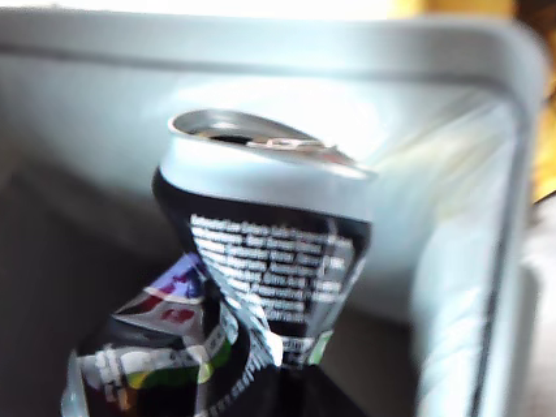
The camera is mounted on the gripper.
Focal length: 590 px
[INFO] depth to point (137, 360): 0.158 metres
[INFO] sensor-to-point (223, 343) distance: 0.157 metres
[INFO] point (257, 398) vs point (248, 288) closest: point (257, 398)
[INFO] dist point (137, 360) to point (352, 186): 0.078 metres
